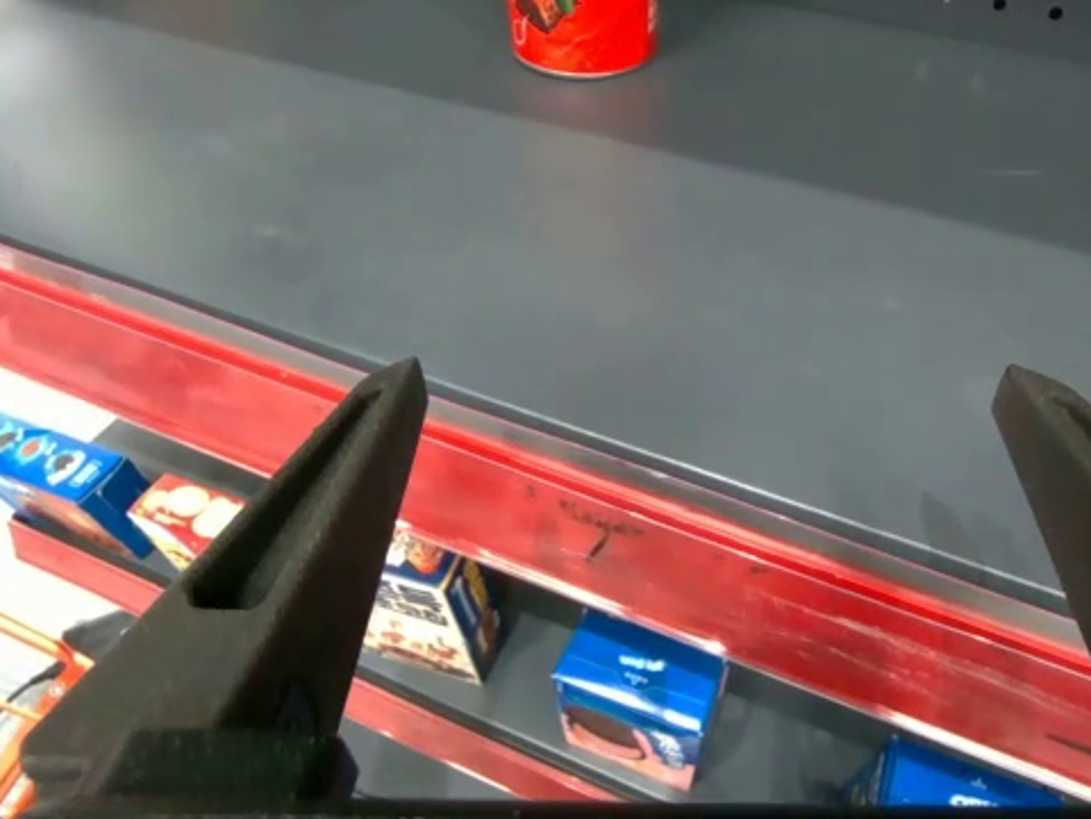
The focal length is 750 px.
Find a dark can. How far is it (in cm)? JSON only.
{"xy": [583, 37], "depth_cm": 29.7}
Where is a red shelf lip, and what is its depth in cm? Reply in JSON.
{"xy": [962, 669], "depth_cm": 17.1}
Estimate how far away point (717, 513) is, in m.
0.18
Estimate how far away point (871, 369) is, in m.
0.20
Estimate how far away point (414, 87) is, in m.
0.28
